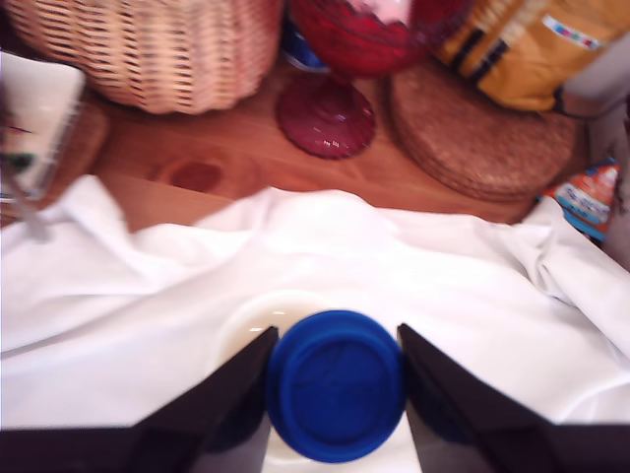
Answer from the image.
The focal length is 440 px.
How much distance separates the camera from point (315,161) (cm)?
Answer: 48.2 cm.
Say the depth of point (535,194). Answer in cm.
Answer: 53.6 cm.
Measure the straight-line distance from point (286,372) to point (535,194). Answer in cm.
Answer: 51.5 cm.
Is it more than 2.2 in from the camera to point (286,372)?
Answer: Yes.
